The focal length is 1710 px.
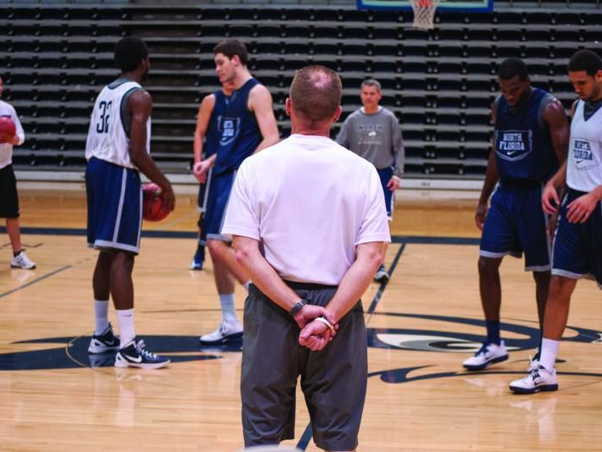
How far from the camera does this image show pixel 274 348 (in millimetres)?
4551

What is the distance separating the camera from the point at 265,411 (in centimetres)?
458

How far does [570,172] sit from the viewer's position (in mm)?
8299

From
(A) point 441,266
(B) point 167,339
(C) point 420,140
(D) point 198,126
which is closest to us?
(B) point 167,339

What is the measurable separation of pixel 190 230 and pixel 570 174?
10844 mm

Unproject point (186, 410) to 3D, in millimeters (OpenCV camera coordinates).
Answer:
(-516, 832, 7716)

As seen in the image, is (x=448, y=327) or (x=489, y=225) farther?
(x=448, y=327)

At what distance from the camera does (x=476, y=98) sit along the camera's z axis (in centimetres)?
2678

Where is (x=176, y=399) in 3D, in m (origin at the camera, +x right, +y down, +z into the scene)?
(-0.58, 0.81, 8.02)

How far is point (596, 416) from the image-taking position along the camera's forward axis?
25.1 feet

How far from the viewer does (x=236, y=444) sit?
6.88 meters

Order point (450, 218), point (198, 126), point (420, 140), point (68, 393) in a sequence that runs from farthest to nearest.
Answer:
point (420, 140) → point (450, 218) → point (198, 126) → point (68, 393)

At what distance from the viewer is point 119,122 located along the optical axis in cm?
877

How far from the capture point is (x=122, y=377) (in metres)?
8.72

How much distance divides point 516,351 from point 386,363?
3.24 ft

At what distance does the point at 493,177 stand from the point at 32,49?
19.6 m

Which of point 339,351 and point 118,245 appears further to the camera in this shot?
point 118,245

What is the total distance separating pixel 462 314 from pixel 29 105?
16.7m

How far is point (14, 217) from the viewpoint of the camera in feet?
46.3

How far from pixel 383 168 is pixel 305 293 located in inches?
369

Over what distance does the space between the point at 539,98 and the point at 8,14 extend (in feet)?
69.0

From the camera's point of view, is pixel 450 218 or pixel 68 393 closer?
pixel 68 393

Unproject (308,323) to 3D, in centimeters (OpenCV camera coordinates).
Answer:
(2, 25, 443)
